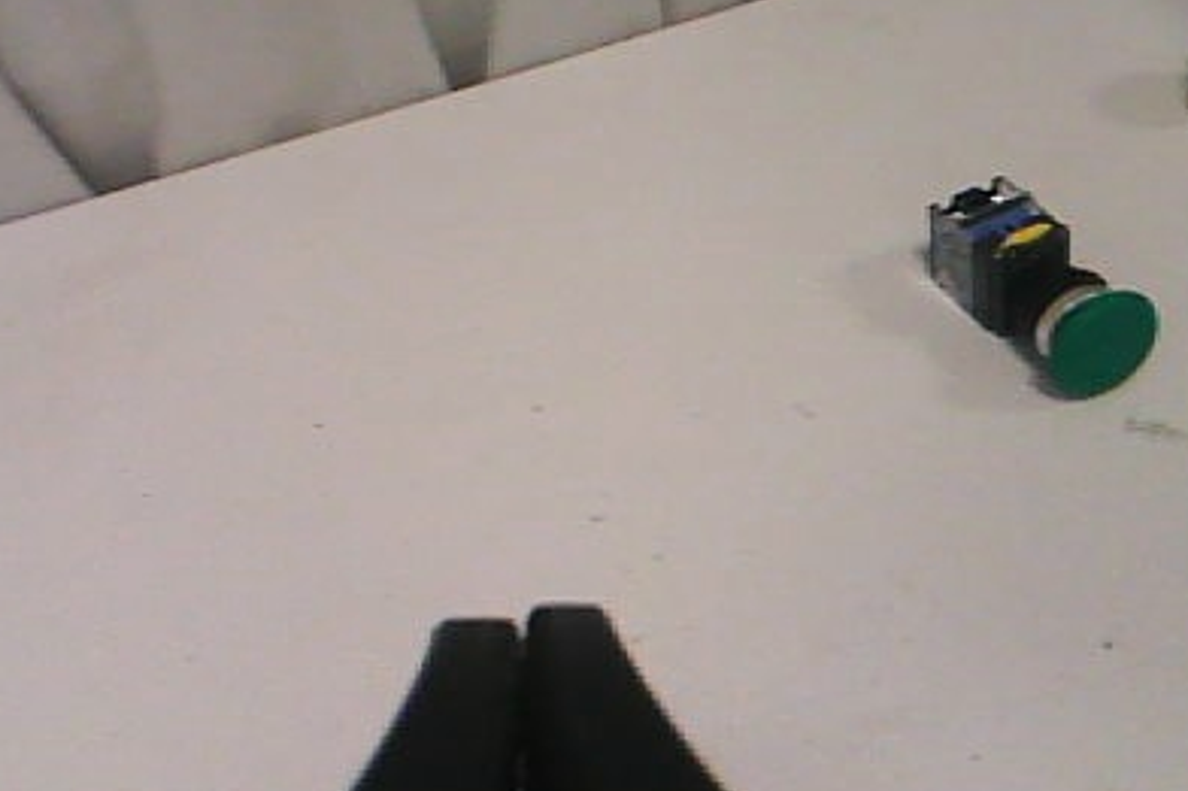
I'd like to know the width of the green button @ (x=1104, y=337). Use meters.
0.037 m.
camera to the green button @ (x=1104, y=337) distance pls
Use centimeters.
45.4 cm.
